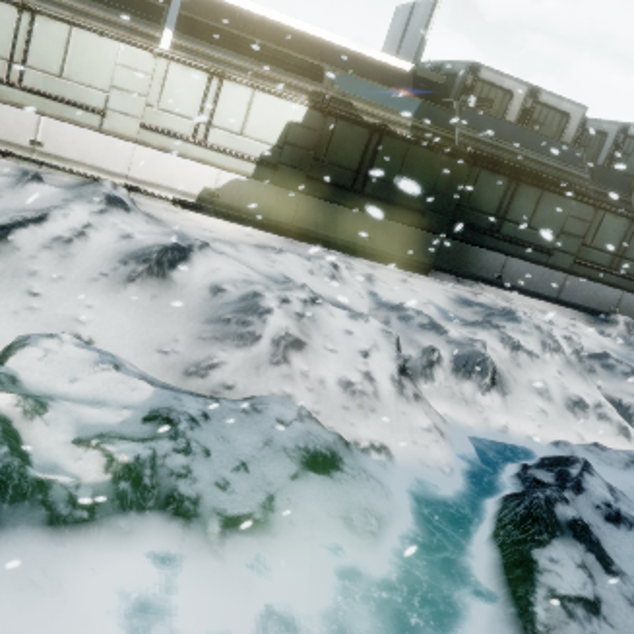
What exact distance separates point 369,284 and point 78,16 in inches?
303

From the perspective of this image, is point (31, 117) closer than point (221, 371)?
No

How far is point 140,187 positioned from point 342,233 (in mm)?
4500

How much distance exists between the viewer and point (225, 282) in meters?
9.44

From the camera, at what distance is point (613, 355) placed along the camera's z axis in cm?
1436

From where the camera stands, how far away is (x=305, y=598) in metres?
5.45

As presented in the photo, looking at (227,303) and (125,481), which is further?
(227,303)

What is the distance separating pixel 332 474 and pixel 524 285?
10.3 m

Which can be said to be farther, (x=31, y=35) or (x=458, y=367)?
(x=31, y=35)

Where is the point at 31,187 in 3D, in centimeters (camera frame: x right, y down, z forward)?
(-474, -218, 999)

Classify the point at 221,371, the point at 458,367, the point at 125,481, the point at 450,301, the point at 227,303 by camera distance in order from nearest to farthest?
the point at 125,481 < the point at 221,371 < the point at 227,303 < the point at 458,367 < the point at 450,301

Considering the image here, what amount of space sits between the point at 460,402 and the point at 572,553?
3536 millimetres

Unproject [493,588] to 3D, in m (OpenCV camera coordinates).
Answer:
(1.70, 2.60, 6.26)

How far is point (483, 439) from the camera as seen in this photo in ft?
33.2

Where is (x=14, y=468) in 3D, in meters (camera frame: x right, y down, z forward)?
(-2.43, 1.19, 4.96)

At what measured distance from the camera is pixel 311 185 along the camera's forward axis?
13343mm

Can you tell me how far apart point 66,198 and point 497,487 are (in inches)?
310

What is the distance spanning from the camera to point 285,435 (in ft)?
23.4

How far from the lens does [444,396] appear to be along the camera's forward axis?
9.94 meters

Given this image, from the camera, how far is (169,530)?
5.36 metres

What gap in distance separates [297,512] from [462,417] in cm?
435

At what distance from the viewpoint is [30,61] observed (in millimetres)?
11185

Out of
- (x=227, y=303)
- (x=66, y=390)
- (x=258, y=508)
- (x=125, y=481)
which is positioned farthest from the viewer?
(x=227, y=303)
